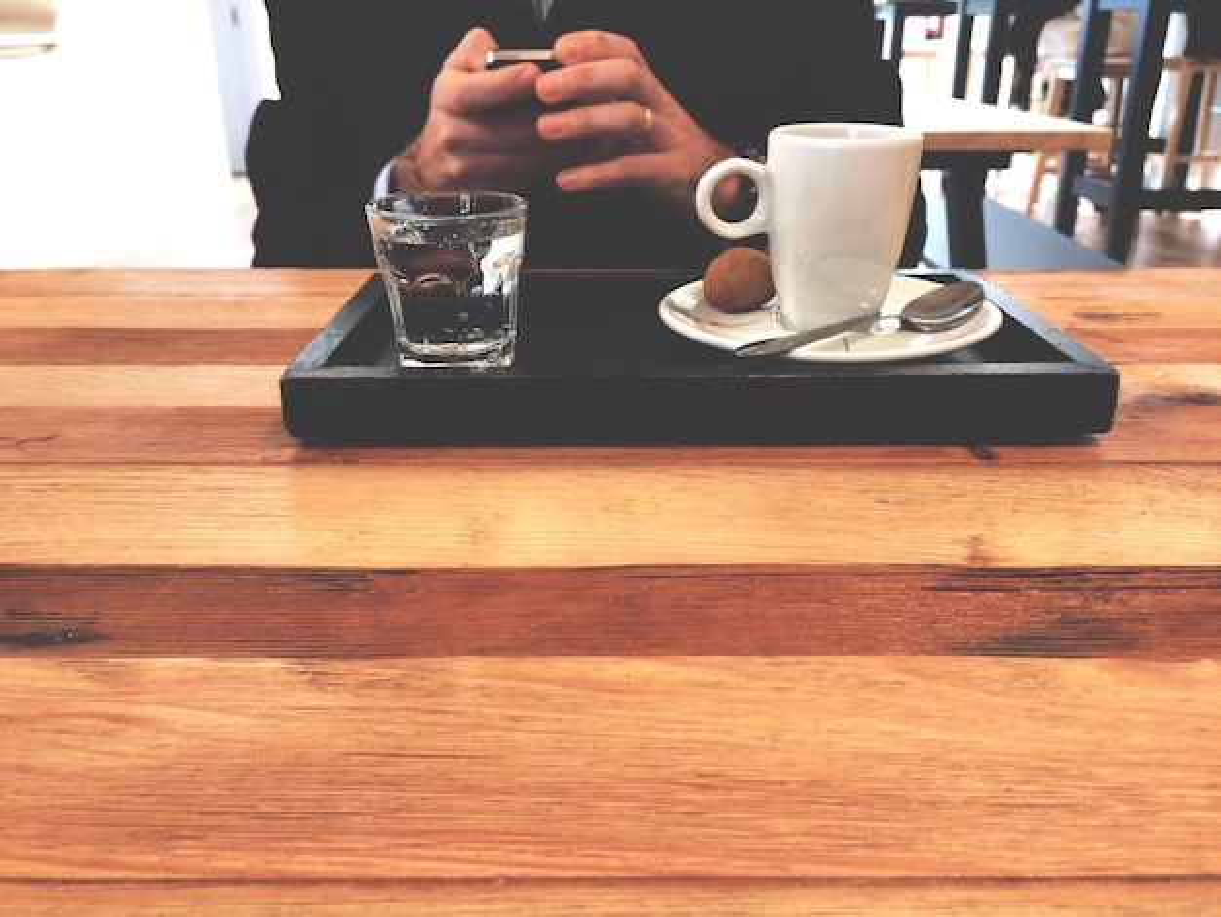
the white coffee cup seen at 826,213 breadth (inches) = 3.6
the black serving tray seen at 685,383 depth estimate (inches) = 24.9
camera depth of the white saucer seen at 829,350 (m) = 0.670
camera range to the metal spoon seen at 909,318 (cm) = 69.9
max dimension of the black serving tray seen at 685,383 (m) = 0.332
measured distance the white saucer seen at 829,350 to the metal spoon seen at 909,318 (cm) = 5.1
